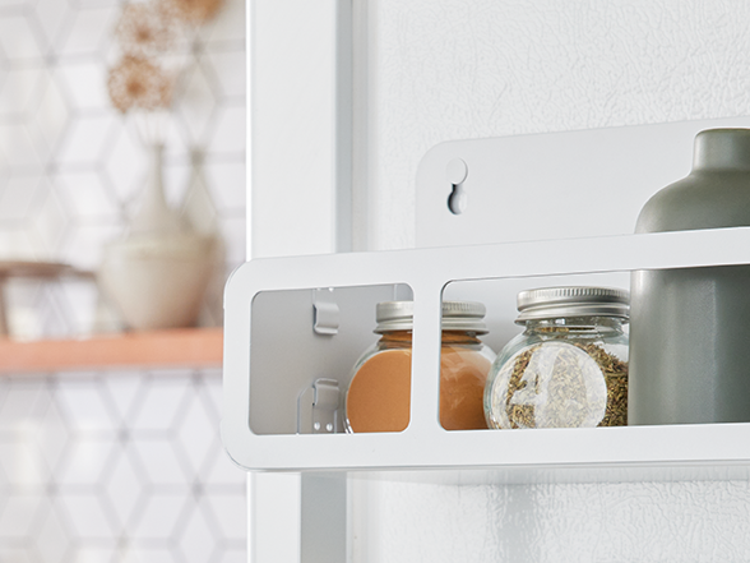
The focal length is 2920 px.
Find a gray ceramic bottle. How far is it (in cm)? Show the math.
Position in the image: (720, 308)
Endpoints: (694, 423), (748, 128)
Apparent span = √((748 - 694)² + (423 - 128)²) = 300 px
True span ≈ 10.2 cm
Depth = focal length · true span / apparent span = 2920 · 10.2 / 300 = 99.3 cm
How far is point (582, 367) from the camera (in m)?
1.035
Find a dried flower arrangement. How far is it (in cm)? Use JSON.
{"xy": [161, 44], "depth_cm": 254.4}
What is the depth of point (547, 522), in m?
1.130
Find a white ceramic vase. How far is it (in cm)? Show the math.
Position in the image: (158, 261)
Endpoints: (154, 328), (161, 143)
Apparent span = √((161 - 154)² + (328 - 143)²) = 185 px
True span ≈ 15.7 cm
Depth = focal length · true span / apparent span = 2920 · 15.7 / 185 = 247.8 cm
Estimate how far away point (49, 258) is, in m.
2.637
